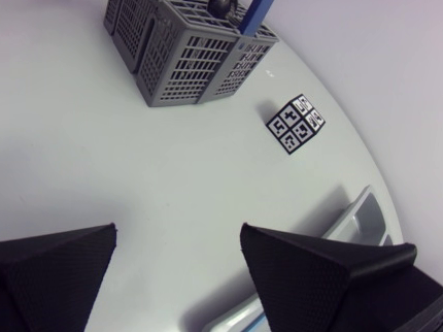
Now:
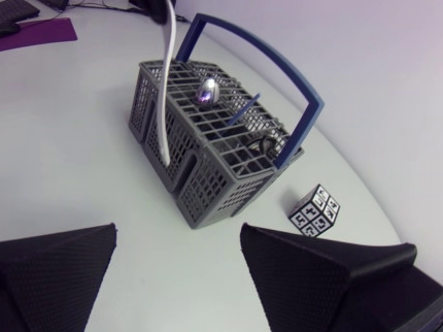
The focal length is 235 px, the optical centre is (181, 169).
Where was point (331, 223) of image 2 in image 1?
[314, 131]
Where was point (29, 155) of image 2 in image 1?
[2, 43]
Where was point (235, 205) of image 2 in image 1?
[196, 80]
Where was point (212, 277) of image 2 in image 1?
[164, 158]
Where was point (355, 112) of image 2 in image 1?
[350, 55]
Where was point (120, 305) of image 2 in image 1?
[49, 170]
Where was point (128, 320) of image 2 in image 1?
[54, 188]
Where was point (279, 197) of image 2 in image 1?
[256, 105]
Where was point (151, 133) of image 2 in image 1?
[121, 18]
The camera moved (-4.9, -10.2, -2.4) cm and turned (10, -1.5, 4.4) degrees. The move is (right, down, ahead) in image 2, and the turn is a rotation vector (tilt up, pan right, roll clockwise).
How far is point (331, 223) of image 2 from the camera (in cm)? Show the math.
Match in image 1: (314, 131)
Lens distortion: too large to triangulate
Estimated depth ≈ 30.8 cm
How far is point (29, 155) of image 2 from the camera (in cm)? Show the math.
Match in image 1: (2, 43)
Lens distortion: too large to triangulate
Estimated depth ≈ 29.1 cm
